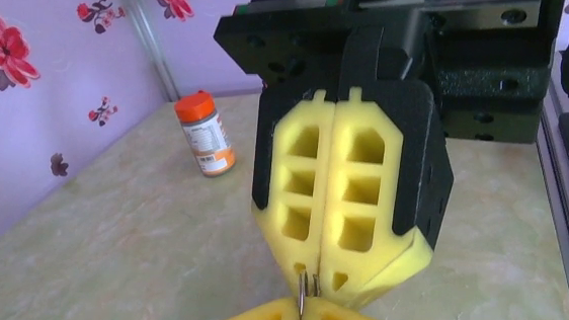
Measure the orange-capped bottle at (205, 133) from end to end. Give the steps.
Actual size ≈ 11.4 cm
Opposite edges: (190, 95), (222, 173)
Apparent size = sqrt((222 - 190)^2 + (173 - 95)^2) = 84 px
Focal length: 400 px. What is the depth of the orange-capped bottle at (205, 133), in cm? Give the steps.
Depth = focal length * actual size / apparent size = 400 * 11.4 / 84 = 54.3 cm
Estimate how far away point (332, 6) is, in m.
0.12
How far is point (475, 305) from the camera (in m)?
0.30
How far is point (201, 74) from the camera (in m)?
0.89
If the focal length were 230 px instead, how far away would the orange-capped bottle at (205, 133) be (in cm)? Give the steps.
Depth = focal length * actual size / apparent size = 230 * 11.4 / 84 = 31.2 cm
